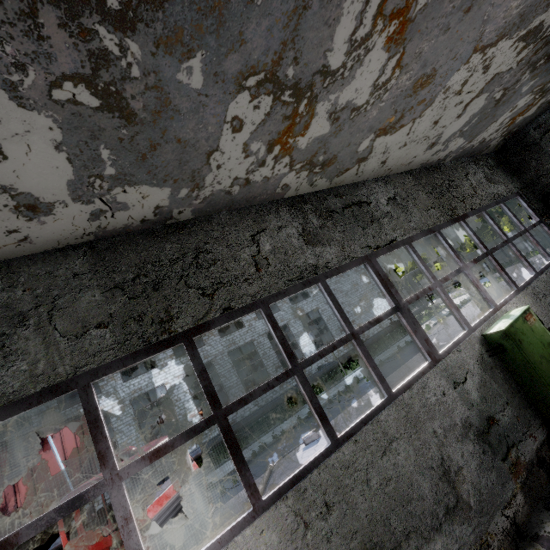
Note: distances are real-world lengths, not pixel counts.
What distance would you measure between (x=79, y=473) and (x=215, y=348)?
1745 cm

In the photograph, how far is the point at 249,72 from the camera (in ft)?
9.82

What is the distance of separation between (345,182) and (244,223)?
2919 mm

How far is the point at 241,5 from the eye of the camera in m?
2.41

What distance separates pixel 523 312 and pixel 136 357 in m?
7.65

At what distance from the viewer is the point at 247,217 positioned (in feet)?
17.2

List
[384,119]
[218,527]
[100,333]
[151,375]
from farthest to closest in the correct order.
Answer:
[151,375] > [218,527] > [384,119] > [100,333]

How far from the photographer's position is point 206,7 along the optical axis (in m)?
2.30

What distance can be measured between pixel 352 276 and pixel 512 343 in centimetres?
3186

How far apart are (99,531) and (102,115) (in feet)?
30.1

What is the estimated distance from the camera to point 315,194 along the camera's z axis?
6.16m

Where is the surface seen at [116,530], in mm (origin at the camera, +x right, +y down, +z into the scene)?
(-3808, 6141, 6605)

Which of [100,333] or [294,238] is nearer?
[100,333]

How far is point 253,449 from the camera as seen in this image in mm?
17406

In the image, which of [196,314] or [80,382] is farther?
[196,314]

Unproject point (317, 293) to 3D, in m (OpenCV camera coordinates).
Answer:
(5.22, 2.27, 33.75)

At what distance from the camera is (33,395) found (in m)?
3.16

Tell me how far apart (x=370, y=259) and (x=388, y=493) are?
3.99 meters

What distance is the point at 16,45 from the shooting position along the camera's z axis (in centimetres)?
196

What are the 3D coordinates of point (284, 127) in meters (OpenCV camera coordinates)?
(0.14, -2.14, 3.98)

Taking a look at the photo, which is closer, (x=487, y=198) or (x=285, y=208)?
(x=285, y=208)

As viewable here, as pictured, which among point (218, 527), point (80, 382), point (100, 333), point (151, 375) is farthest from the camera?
point (151, 375)

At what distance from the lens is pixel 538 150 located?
9.68 m
